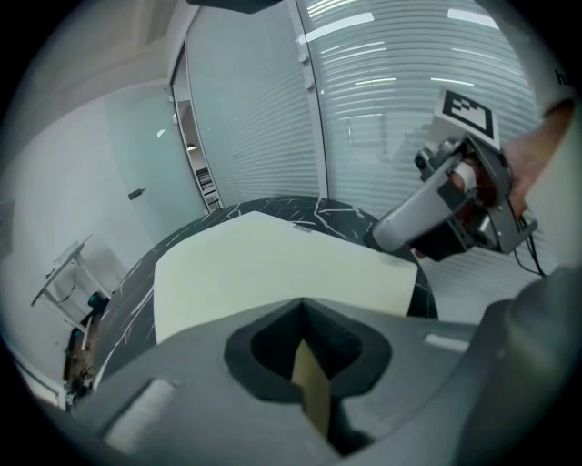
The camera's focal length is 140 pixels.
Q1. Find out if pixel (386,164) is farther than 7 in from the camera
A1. Yes.

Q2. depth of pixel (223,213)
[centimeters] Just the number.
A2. 53.8

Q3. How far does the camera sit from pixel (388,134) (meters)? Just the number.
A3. 0.289

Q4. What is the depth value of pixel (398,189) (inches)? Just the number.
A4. 13.8

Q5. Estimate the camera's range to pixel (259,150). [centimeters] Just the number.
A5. 59.9

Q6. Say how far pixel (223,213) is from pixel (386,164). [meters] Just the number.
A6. 0.617

